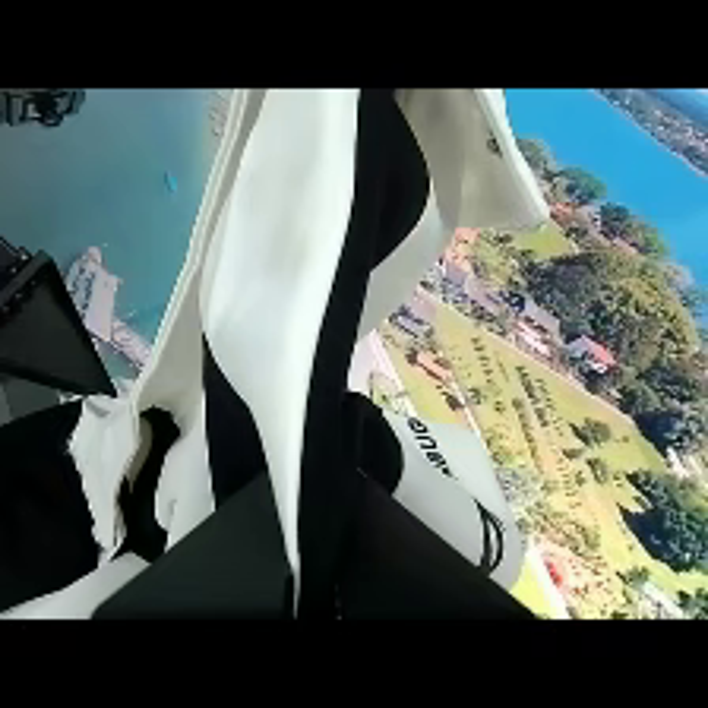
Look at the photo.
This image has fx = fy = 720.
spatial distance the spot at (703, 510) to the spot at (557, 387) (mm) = 123
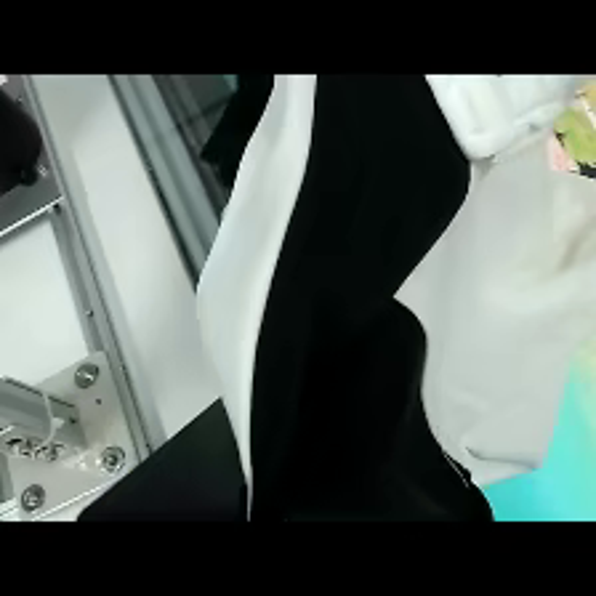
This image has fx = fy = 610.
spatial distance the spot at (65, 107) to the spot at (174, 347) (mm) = 324
